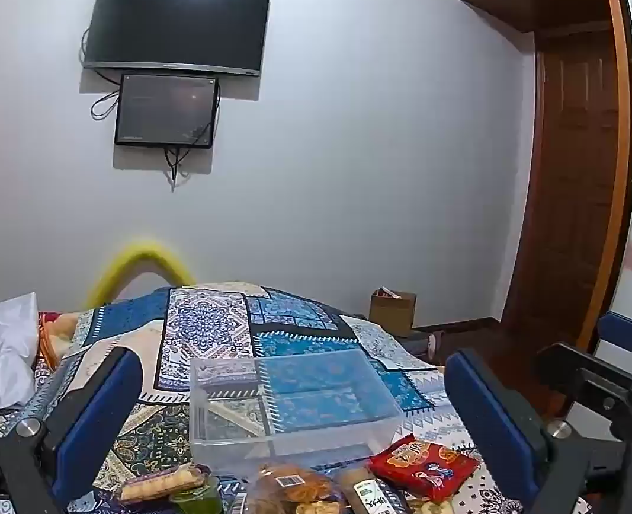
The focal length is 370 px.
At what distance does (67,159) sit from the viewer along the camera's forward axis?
1.183 m

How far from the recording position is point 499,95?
72.36 inches

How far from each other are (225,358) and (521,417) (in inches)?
23.03

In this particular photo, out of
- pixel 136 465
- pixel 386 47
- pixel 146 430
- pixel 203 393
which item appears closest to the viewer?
pixel 136 465

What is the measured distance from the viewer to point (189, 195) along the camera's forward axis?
1.415 metres

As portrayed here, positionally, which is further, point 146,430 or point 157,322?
point 157,322

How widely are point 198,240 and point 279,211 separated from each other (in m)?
0.370

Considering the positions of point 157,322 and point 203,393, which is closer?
point 203,393

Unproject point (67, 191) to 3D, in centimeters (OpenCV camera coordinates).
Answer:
(-101.0, -26.1, 121.7)

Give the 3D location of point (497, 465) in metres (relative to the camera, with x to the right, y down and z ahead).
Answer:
(0.049, 0.056, 0.078)

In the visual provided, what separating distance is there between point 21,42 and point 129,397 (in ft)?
5.653

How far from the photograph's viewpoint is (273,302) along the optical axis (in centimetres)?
80.9

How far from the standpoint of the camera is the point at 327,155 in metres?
1.574

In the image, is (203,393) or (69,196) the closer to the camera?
(203,393)

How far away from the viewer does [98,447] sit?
75mm

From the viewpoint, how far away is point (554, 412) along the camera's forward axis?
1148 millimetres

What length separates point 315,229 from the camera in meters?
1.652

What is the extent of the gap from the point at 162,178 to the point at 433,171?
1.314 m

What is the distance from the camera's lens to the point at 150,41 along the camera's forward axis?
111.2 centimetres

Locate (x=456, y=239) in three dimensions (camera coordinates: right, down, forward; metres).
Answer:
(0.809, -0.098, 1.979)

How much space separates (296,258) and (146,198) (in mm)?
714

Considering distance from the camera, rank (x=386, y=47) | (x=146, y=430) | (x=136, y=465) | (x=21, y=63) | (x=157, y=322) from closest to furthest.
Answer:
1. (x=136, y=465)
2. (x=146, y=430)
3. (x=157, y=322)
4. (x=21, y=63)
5. (x=386, y=47)

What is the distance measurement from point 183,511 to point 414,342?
1.374 meters
